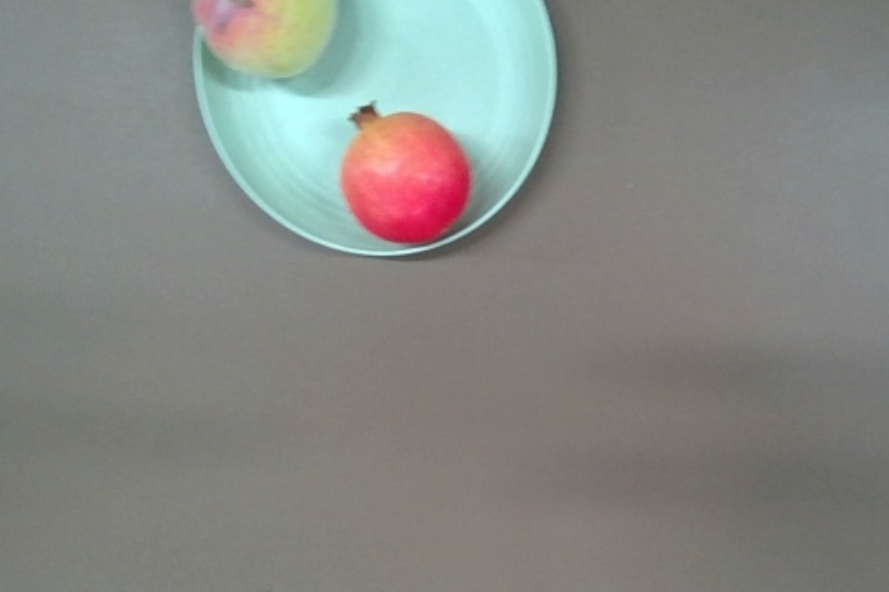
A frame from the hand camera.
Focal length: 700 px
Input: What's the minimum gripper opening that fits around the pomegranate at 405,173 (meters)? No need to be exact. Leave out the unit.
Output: 0.08
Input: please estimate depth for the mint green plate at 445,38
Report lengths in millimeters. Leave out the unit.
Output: 457
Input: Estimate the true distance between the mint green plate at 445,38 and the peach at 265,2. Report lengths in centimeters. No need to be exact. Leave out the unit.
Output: 12
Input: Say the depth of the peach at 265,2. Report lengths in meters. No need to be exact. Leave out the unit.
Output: 0.39
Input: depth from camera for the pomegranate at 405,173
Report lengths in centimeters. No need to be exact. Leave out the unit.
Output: 41
